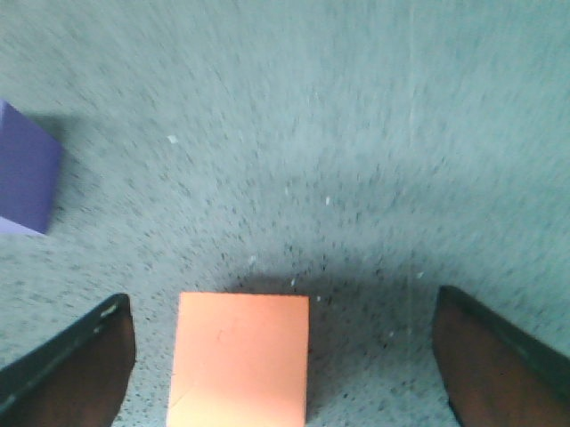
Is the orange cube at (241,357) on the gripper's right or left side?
To grasp the orange cube at (241,357), the jaws have to slide left.
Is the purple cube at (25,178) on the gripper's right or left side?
To grasp the purple cube at (25,178), the jaws have to slide left.
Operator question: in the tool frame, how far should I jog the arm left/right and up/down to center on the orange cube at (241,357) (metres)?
The alignment correction needed for the orange cube at (241,357) in the end effector's frame is 0.021 metres to the left and 0.058 metres down.
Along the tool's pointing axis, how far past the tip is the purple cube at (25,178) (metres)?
Along the gripper's pointing direction, the purple cube at (25,178) lies ahead of the fingertips by 0.139 metres.
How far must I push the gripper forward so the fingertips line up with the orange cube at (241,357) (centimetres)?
Depth-wise, along the approach, the orange cube at (241,357) lies in front of the fingers by 5.6 centimetres.
